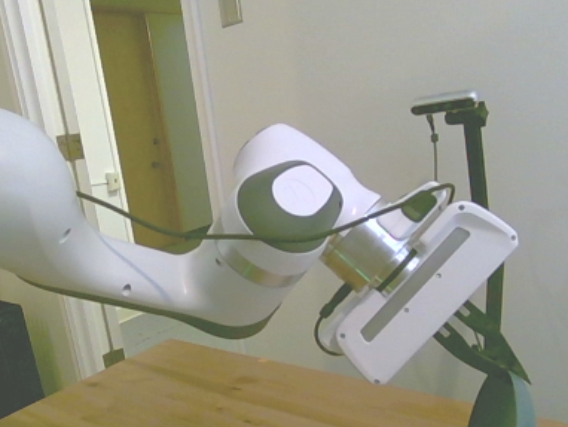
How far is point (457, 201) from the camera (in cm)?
53.3
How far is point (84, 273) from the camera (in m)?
0.476
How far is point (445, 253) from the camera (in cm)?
54.8
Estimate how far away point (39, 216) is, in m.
0.398
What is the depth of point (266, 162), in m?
0.525
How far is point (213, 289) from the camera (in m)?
0.526
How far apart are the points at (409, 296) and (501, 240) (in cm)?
9.7
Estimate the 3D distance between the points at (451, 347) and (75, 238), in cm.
35.6
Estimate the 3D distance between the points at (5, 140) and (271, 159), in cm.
23.1
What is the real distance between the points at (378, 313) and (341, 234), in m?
0.088
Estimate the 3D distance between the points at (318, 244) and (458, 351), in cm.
18.8
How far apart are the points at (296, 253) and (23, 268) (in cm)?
21.0
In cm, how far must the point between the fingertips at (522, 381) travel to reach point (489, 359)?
4.1
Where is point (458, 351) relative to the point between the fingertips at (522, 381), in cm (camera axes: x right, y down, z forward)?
-6.2, -2.9, -0.1
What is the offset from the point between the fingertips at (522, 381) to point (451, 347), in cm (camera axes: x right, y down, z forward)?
-6.8, -3.3, 0.0
